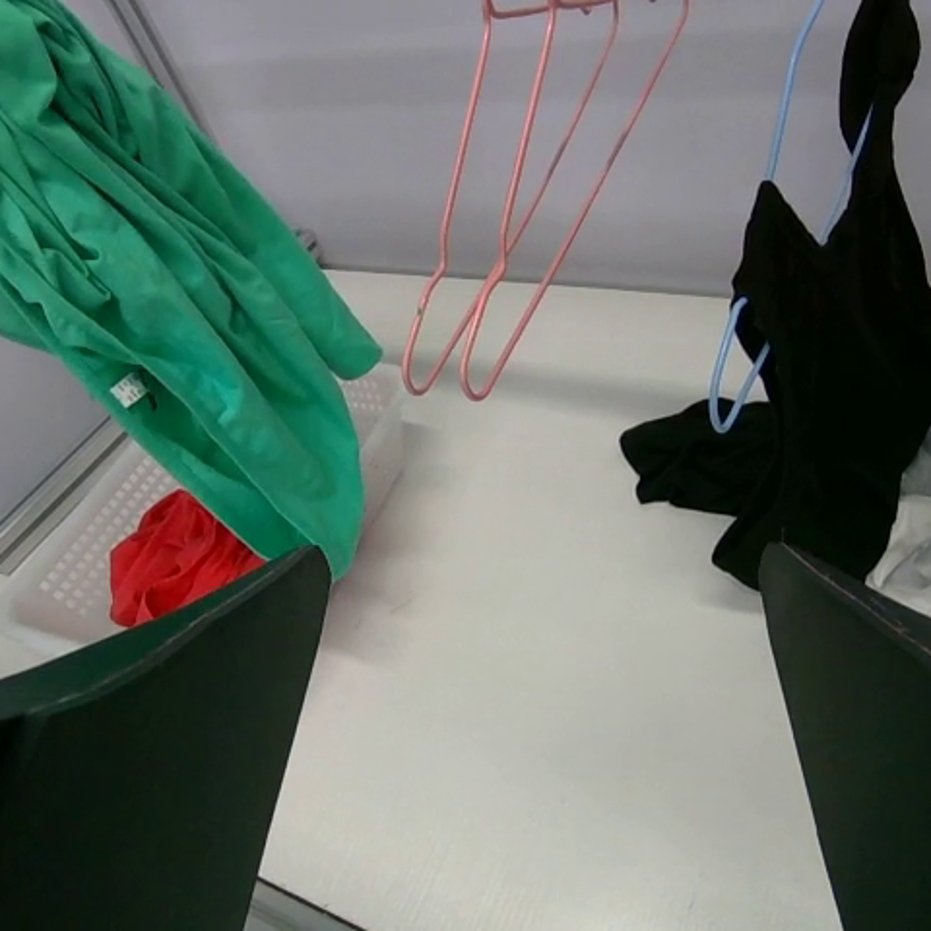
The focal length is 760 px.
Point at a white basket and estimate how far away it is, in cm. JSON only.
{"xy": [55, 600], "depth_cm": 66.4}
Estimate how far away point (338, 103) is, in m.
0.91
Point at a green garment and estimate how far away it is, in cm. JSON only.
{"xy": [90, 224], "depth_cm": 42.3}
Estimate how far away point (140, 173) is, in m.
0.45
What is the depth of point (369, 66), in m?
0.86
